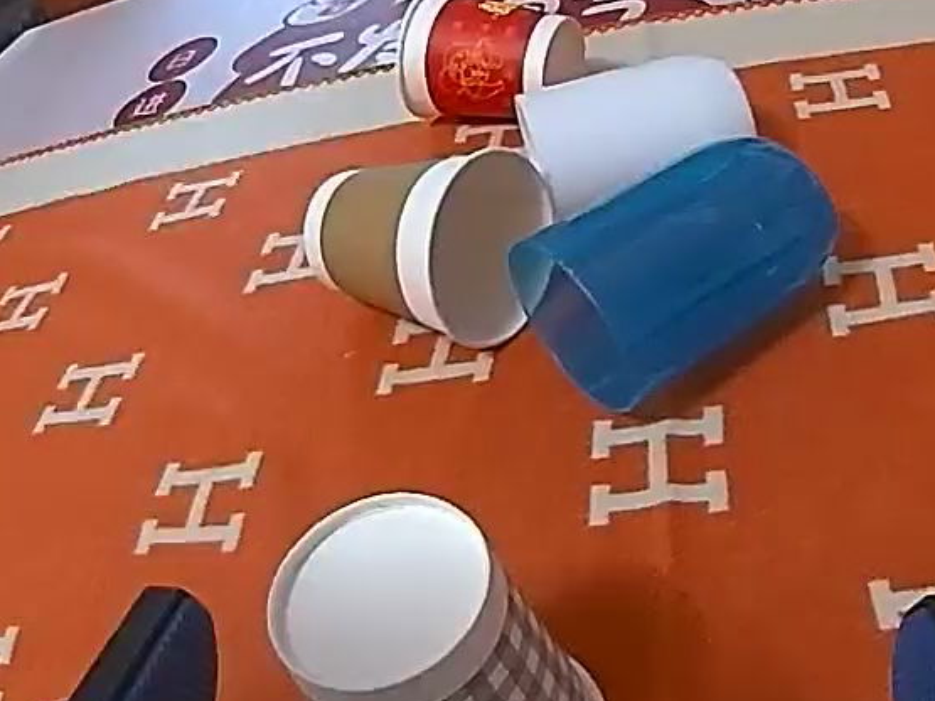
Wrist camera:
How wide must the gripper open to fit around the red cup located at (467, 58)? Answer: About 2.4 inches
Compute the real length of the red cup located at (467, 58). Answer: About 3.6 inches
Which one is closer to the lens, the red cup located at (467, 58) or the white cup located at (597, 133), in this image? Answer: The white cup
